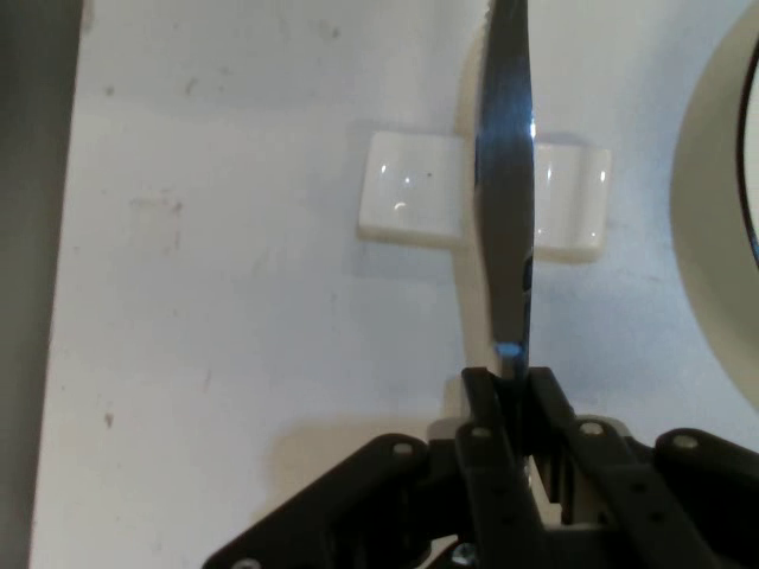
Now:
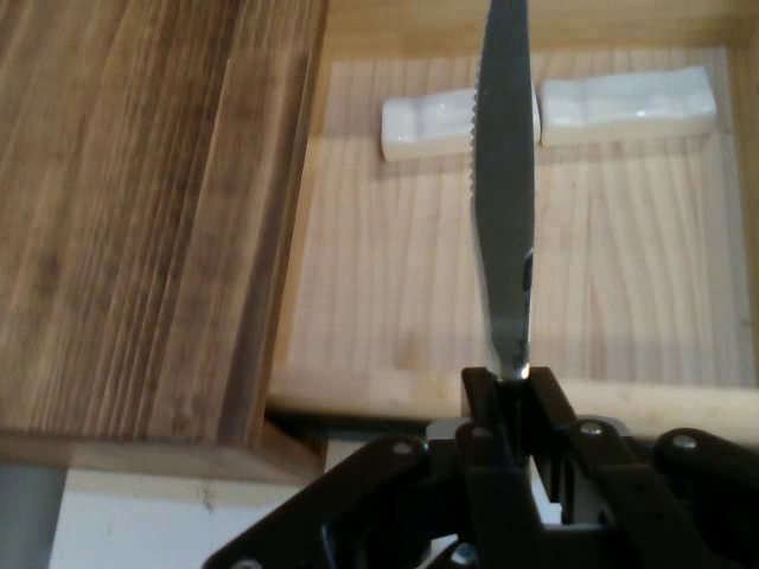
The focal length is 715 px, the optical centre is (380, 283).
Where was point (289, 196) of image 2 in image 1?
out of view
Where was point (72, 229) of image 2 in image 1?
out of view
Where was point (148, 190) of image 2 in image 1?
out of view
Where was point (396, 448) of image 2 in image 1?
on the gripper
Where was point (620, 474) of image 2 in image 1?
on the gripper
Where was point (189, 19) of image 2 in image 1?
out of view
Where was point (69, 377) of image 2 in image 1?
out of view
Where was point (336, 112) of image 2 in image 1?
out of view
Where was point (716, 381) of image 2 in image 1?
out of view
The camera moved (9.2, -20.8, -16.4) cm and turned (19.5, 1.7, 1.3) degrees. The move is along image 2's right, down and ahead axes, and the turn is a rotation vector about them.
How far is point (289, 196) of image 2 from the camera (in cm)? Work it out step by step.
In image 1: out of view, so can't triangulate
Depth ≈ 37.6 cm
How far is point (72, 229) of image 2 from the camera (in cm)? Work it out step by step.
In image 1: out of view, so can't triangulate
Depth ≈ 39.0 cm
